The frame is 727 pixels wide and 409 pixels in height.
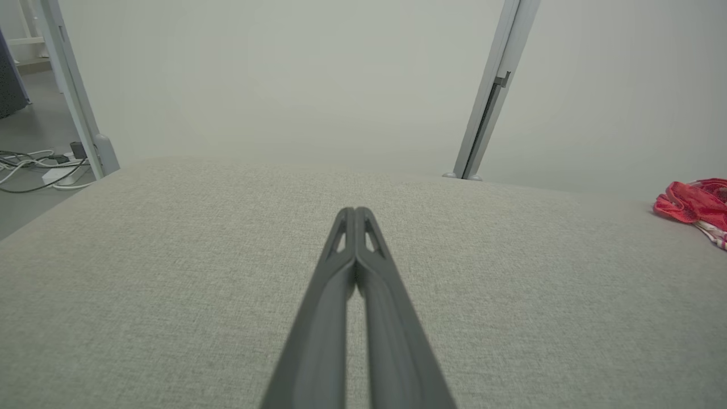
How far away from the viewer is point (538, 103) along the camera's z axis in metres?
0.654

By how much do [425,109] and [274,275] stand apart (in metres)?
0.568

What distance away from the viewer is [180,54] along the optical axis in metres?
0.647

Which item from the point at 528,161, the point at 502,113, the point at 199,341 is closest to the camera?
the point at 199,341

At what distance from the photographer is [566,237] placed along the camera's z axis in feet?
1.056

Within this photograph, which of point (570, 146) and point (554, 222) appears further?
point (570, 146)

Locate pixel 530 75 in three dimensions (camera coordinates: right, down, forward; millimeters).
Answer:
(382, -271, 623)

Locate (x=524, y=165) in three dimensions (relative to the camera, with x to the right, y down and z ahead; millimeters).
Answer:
(433, -79, 738)

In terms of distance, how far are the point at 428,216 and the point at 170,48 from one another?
2.354ft

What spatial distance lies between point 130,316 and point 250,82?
60.6 cm

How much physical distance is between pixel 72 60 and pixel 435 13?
898mm

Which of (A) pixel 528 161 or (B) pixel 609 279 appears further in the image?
(A) pixel 528 161

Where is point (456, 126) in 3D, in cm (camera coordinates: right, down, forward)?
(23.6, -17.1, 69.6)

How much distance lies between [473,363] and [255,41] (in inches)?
28.01

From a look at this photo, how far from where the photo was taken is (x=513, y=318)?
22.0cm

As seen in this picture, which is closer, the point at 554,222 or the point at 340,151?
the point at 554,222

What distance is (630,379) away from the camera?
0.187 metres

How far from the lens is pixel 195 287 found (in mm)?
223

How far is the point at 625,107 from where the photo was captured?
25.31 inches

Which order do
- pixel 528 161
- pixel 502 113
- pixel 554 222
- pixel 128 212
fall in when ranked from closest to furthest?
pixel 128 212 < pixel 554 222 < pixel 502 113 < pixel 528 161

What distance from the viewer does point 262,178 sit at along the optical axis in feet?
1.288

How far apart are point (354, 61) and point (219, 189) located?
43.9 centimetres

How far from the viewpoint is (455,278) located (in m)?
0.250
